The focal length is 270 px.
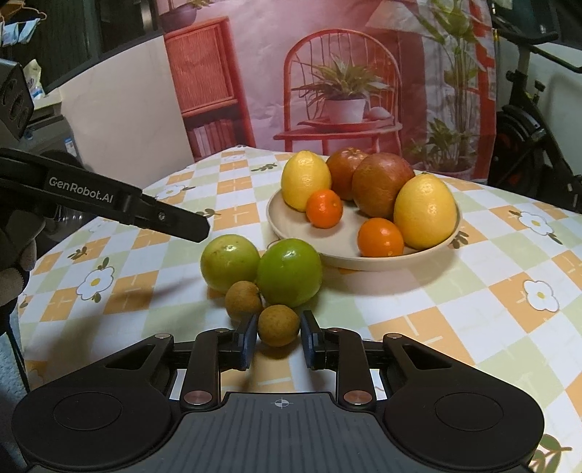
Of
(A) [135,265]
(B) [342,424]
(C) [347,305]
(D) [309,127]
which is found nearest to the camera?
(B) [342,424]

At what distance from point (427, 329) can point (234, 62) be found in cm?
85.7

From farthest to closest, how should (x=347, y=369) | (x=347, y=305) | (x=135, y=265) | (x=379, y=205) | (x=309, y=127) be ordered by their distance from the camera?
1. (x=309, y=127)
2. (x=135, y=265)
3. (x=379, y=205)
4. (x=347, y=305)
5. (x=347, y=369)

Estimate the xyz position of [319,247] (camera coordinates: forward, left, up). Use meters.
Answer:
(0.246, -0.037, 0.006)

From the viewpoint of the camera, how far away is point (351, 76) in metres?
0.729

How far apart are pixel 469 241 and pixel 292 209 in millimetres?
195

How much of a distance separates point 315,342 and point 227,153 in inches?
23.47

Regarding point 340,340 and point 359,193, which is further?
point 359,193

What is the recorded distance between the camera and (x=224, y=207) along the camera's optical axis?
0.358 m

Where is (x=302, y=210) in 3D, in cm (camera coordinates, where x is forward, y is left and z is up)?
(29.0, -2.5, 4.8)

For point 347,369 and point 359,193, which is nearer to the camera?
point 347,369

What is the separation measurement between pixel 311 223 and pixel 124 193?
18.4 cm

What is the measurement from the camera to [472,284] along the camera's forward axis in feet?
0.590

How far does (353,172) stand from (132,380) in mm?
275

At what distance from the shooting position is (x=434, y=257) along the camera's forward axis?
214 millimetres

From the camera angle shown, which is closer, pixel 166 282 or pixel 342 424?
pixel 342 424

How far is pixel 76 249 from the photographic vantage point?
34.6 centimetres

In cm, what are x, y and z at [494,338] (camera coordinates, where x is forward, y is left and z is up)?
(13.6, -14.8, -5.8)

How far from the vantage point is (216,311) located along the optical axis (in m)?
0.207

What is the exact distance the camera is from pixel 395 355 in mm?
74

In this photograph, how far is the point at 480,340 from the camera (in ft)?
0.458

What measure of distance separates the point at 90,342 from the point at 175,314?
0.092 metres

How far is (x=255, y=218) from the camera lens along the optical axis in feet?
1.047
